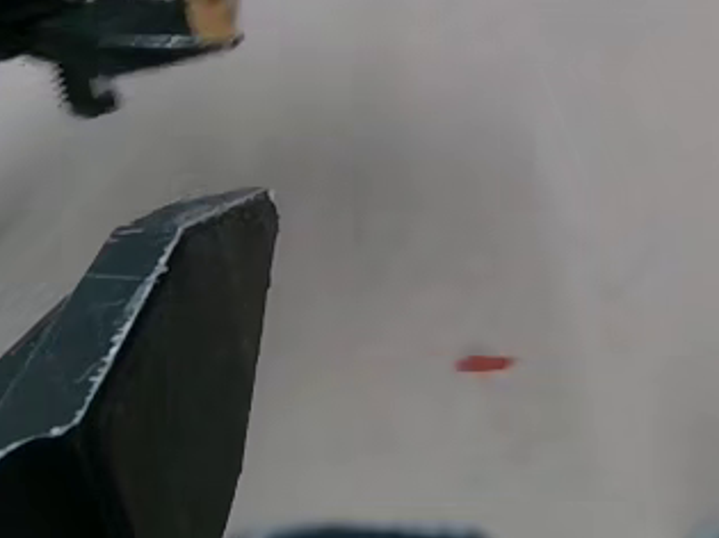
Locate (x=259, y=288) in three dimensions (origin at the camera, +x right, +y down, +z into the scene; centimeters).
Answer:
(-1.1, 0.2, 10.2)

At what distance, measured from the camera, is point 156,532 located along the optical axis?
7.1cm

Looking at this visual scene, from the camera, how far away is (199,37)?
193mm

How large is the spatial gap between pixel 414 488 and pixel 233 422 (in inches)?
5.47

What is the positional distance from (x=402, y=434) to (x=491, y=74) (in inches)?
4.77

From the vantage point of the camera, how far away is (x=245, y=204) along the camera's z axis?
97 mm

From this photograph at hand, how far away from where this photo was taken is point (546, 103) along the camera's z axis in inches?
10.49

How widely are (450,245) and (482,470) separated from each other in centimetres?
6.8

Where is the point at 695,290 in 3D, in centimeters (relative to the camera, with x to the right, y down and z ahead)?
(8.0, 0.6, 21.0)

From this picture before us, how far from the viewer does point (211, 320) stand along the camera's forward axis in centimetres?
8.4

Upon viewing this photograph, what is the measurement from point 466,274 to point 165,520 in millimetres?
181

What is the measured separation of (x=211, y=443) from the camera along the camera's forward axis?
0.082 metres

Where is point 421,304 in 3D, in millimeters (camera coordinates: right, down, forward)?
(17, 9, 250)

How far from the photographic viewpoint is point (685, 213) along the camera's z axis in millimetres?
223

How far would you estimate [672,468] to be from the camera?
19.1 centimetres

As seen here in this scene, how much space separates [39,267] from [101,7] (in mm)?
150

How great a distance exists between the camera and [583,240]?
0.235m

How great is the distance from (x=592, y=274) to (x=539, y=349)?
24 mm
